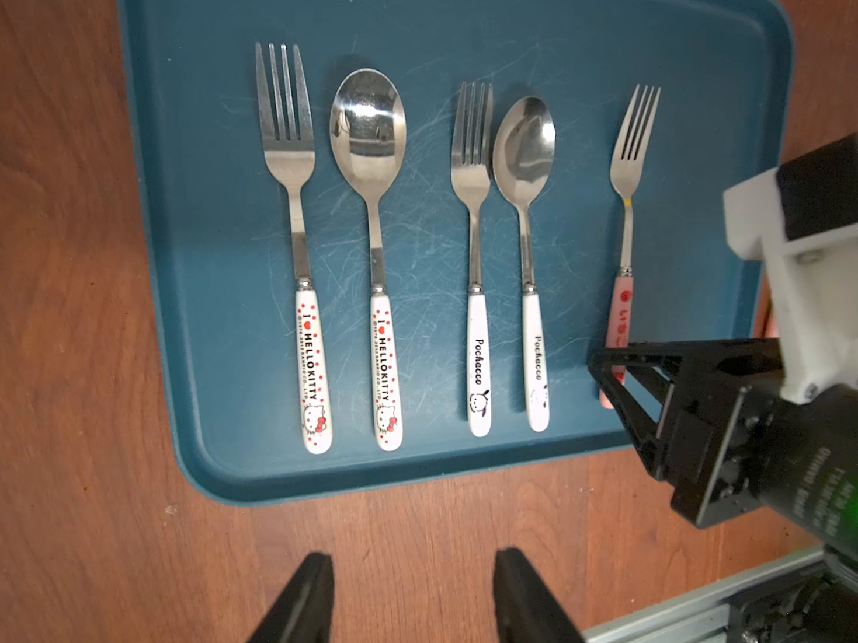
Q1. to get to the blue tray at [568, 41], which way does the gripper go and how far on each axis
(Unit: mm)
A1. 82 to the right, 125 up, 200 forward

